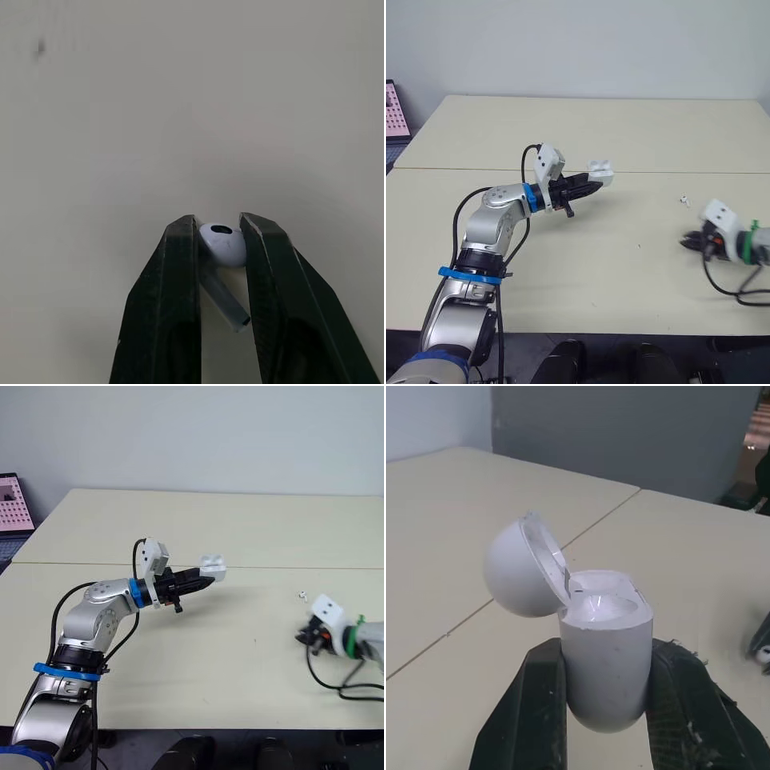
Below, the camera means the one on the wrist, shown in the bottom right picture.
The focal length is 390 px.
how wide would u say the lid at <518, 564> is
Tell me briefly.
=> 0.019 metres wide.
Depth of the earbud case at <604, 648> from the viewer? Tell me briefly.
=> 0.075 metres or so.
